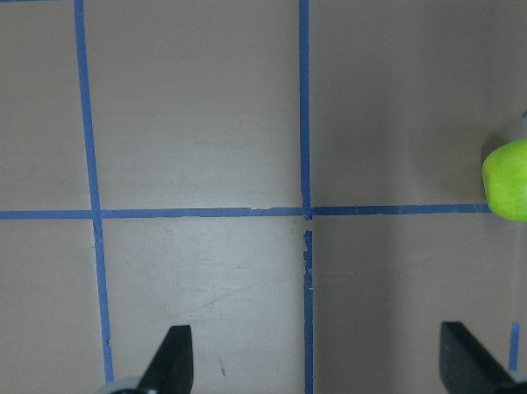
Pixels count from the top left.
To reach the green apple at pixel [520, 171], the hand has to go right.
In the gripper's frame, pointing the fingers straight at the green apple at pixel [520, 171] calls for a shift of 21 cm to the right and 5 cm up.
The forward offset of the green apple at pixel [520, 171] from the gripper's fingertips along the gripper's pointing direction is 24 cm.
